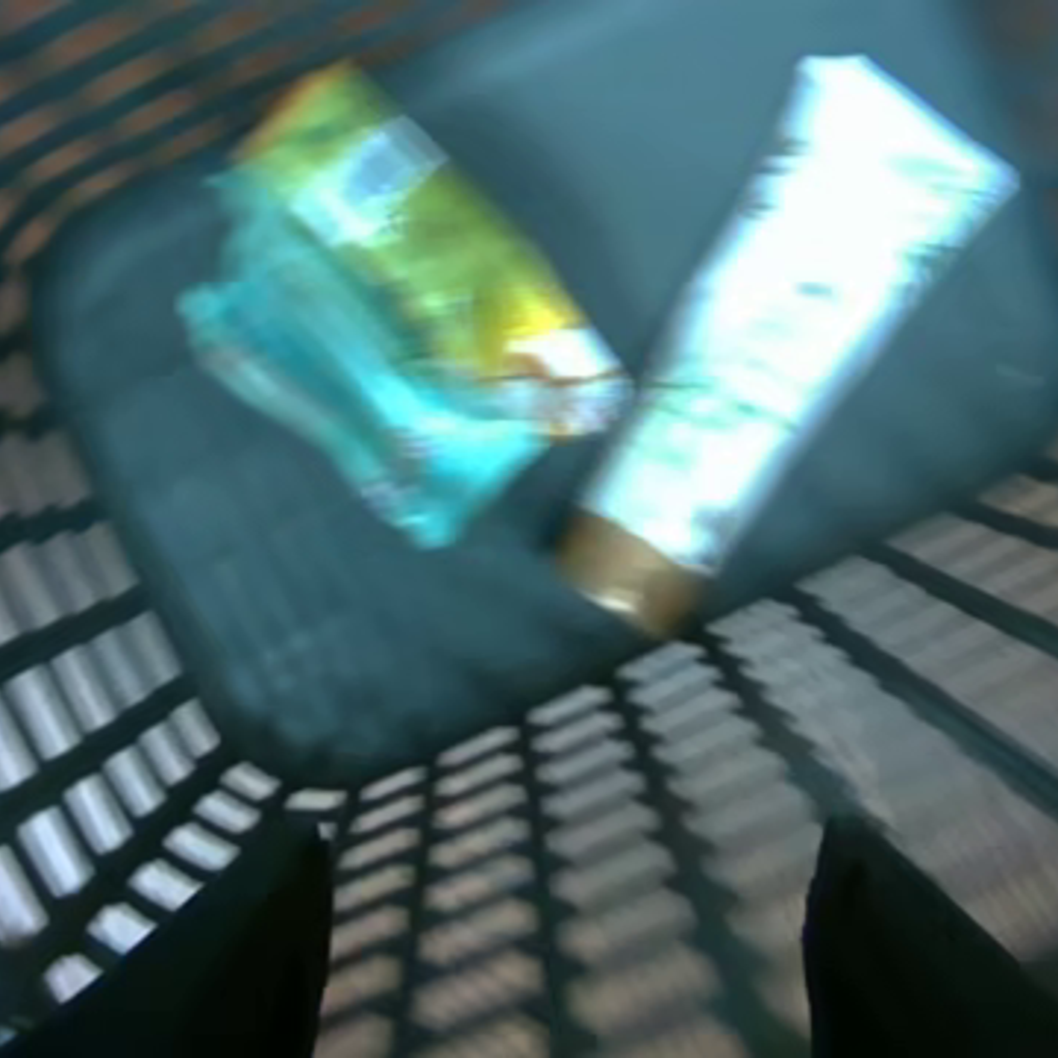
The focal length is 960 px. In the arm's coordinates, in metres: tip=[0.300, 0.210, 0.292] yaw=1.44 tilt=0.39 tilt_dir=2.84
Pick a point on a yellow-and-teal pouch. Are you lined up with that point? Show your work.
Yellow-and-teal pouch: pixel (392, 295)
Where the gripper would land: (501, 567)
Error right in the picture ≈ -0.035 m
Error up in the picture ≈ 0.092 m
Picture right, in the arm's axes = (cos(yaw), sin(yaw)) = (cos(1.44), sin(1.44)) = (0.130, 0.991)
Picture up, in the arm's axes = (-sin(yaw), cos(yaw)) = (-0.991, 0.130)
Move = error right × picture right + error up × picture up = -0.035 × (0.130, 0.991) + 0.092 × (-0.991, 0.130) = (-0.096, -0.023) m
Target = tip + move = (0.300, 0.210) + (-0.096, -0.023) = (0.204, 0.187) m
Distance to move = √((-0.096)² + (-0.023)²) = 0.099 m
Lined up (within 0.02 m)? 0.099 ≥ 0.02, so no
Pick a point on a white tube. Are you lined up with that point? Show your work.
White tube: pixel (789, 295)
Where the gripper would land: (501, 567)
Error right in the picture ≈ 0.098 m
Error up in the picture ≈ 0.099 m
Picture right, in the arm's axes = (cos(yaw), sin(yaw)) = (cos(1.44), sin(1.44)) = (0.130, 0.991)
Picture up, in the arm's axes = (-sin(yaw), cos(yaw)) = (-0.991, 0.130)
Move = error right × picture right + error up × picture up = 0.098 × (0.130, 0.991) + 0.099 × (-0.991, 0.130) = (-0.085, 0.110) m
Target = tip + move = (0.300, 0.210) + (-0.085, 0.110) = (0.215, 0.320) m
Distance to move = √((-0.085)² + 0.110²) = 0.139 m
Lined up (within 0.02 m)? 0.139 ≥ 0.02, so no
